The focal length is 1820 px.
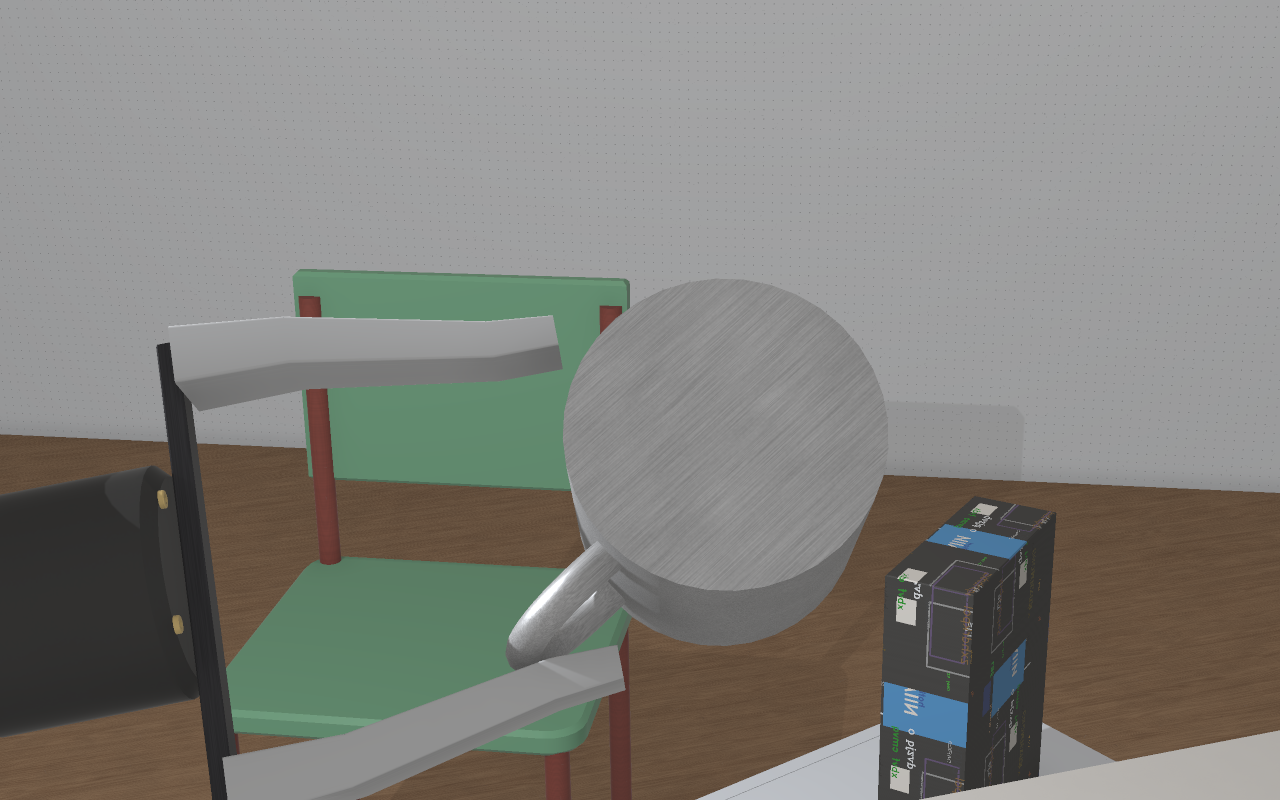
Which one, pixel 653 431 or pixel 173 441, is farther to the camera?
pixel 173 441

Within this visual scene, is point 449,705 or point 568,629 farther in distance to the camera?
point 568,629

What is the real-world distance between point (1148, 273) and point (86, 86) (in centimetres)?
223.4

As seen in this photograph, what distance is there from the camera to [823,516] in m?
0.46

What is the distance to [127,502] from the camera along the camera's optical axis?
47.3 centimetres

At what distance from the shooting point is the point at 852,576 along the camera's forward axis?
133.07 inches

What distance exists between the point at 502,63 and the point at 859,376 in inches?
130.15

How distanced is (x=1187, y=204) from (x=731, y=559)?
3.31 m

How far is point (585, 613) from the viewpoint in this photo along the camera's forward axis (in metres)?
0.51

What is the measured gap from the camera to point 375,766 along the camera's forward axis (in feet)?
1.53

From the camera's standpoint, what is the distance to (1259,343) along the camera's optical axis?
3.63 meters

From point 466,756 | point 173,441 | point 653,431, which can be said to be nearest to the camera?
point 653,431

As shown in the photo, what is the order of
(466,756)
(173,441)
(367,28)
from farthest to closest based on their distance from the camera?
(367,28) > (466,756) > (173,441)

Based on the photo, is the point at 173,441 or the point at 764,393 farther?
the point at 173,441

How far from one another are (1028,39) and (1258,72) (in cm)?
43.6

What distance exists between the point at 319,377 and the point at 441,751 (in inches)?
4.45

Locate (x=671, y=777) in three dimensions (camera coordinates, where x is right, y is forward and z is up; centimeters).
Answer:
(4.7, 272.7, -56.6)

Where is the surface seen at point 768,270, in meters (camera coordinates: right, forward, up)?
(0.265, 3.742, 0.267)

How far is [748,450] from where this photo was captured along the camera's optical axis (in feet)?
1.52

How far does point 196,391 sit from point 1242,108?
3286 mm

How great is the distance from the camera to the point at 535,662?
1.590 feet

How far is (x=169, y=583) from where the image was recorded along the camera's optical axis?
18.60 inches

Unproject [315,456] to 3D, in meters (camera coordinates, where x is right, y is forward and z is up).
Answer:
(-0.413, 2.316, -0.072)
